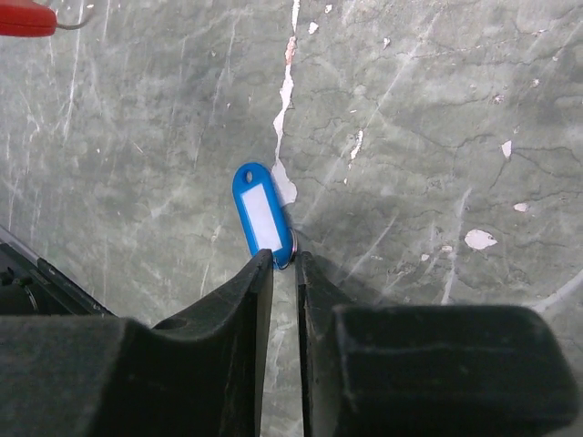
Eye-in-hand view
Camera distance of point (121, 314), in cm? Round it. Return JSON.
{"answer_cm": 26}
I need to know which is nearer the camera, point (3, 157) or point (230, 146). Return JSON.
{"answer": "point (230, 146)"}
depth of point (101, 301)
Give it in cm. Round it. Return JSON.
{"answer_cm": 27}
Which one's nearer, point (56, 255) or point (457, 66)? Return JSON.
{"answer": "point (457, 66)"}
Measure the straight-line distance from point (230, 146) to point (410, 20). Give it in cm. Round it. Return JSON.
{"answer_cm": 9}
